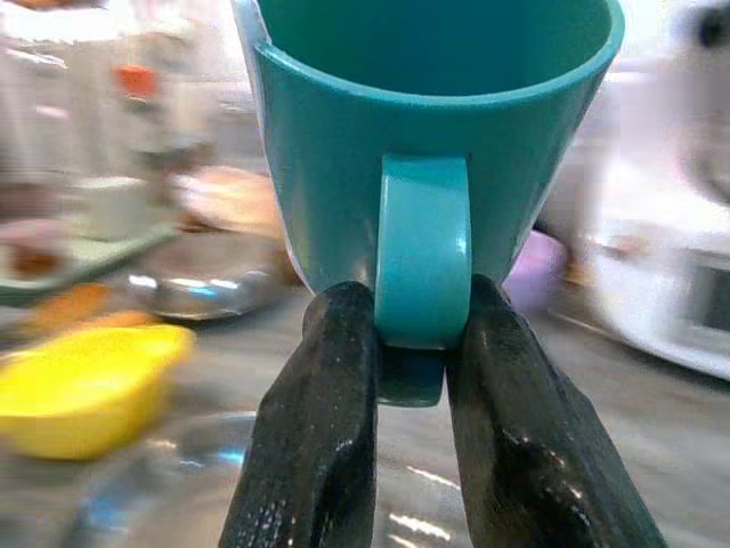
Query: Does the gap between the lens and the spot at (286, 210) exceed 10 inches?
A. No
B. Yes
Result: A
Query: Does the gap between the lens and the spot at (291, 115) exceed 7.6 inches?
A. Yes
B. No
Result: B
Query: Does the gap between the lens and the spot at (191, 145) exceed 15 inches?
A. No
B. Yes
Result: B
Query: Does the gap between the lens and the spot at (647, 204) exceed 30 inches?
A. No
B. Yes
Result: A
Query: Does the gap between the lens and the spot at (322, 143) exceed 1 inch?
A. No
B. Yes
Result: B
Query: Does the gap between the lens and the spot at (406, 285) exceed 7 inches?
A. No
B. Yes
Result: A
